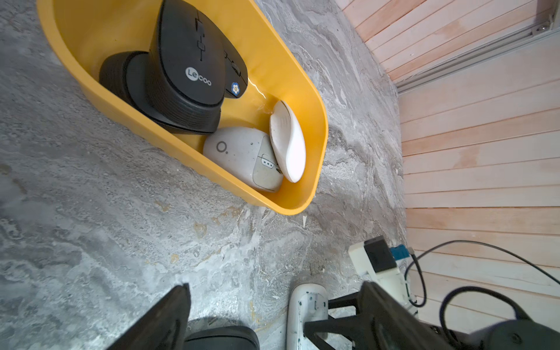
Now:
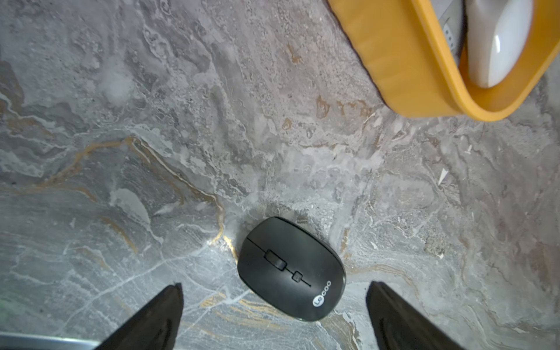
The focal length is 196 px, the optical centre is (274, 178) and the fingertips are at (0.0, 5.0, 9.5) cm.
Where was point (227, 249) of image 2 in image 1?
out of view
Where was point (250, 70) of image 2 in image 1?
[125, 238]
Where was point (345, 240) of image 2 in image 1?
[253, 309]
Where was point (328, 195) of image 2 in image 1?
[228, 287]
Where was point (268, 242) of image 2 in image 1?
out of view
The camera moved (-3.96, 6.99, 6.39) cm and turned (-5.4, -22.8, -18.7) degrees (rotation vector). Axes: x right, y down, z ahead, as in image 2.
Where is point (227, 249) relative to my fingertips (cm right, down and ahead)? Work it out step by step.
In image 1: out of view, so can't triangulate
Depth by eye: about 15.1 cm
Right of the camera: about -3.6 cm
Down from the camera: about 5.1 cm
From the fingertips = (right, down, depth) - fingertips = (-3.6, 5.1, 15.1) - (0.0, 5.0, 9.5) = (-3.6, 0.1, 5.6) cm
If I closed now, would that point be between the fingertips? no
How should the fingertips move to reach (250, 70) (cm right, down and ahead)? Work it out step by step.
In image 1: (125, 238)
Lens distortion: small, but non-square pixels can throw off triangulation
Depth by eye: about 13.9 cm
Right of the camera: about -1.8 cm
Down from the camera: about -7.2 cm
From the fingertips = (right, down, depth) - fingertips = (-1.8, -7.2, 13.9) - (0.0, 5.0, 9.5) = (-1.8, -12.2, 4.4) cm
If I closed now, would that point be between the fingertips? no
